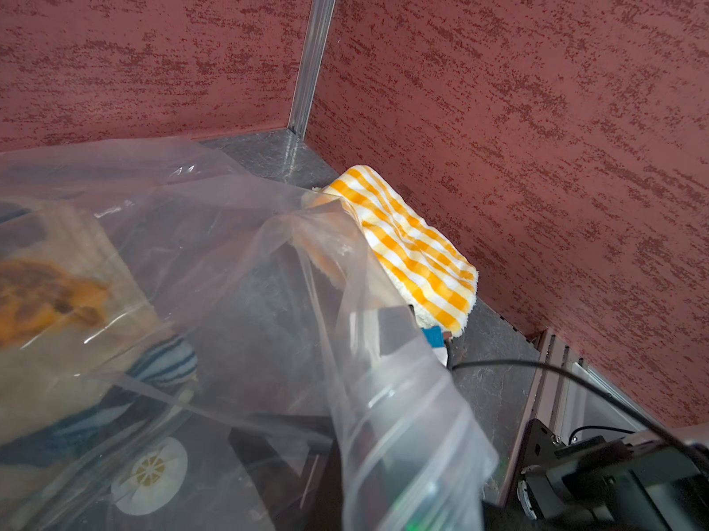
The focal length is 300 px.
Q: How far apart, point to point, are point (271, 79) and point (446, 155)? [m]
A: Close to 0.406 m.
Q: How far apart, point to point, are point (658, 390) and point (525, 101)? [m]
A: Close to 0.523 m.
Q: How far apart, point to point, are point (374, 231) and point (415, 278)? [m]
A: Close to 0.083 m.
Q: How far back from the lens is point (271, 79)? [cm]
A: Close to 64.7 cm.
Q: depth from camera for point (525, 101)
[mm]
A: Around 481 mm.
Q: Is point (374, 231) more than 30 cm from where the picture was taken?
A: Yes.
